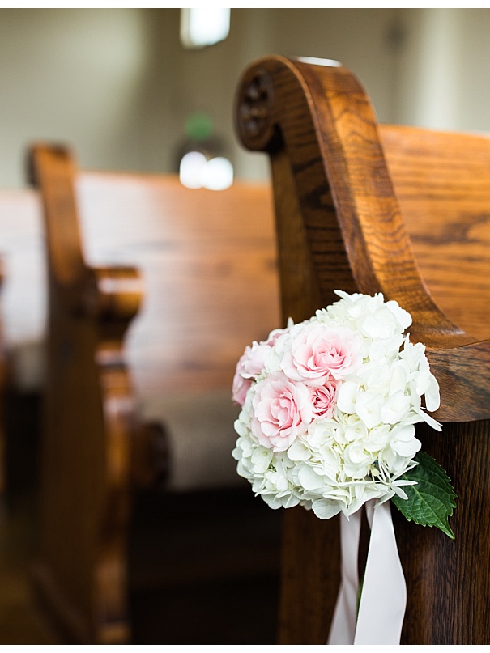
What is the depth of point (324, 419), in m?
0.699
